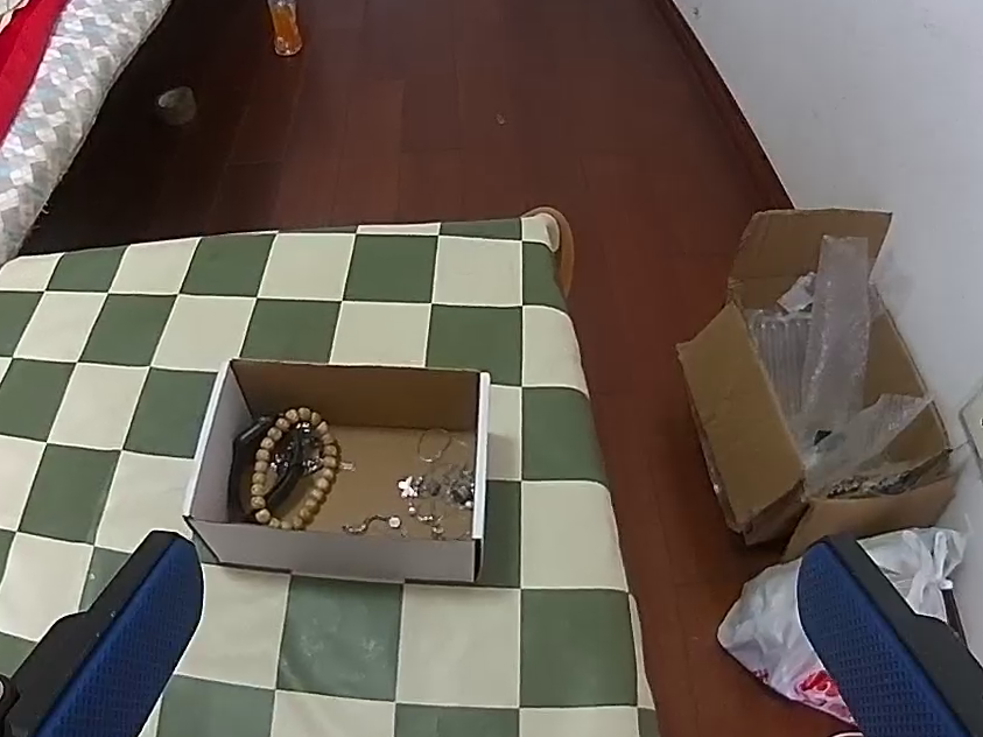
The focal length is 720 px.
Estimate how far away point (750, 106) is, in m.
1.42
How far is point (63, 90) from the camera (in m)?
0.83
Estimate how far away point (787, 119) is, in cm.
125.9
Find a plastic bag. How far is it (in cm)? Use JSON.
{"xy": [759, 632], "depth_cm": 77.0}
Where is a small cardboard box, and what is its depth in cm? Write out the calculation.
Pixel: (377, 412)
Edge pixels: (331, 576), (343, 366)
Size in pixels = √((343 - 331)² + (576 - 366)²) = 210 px
Physical size ≈ 13.9 cm
Distance = focal length · physical size / size in pixels = 720 · 13.9 / 210 = 47.7 cm
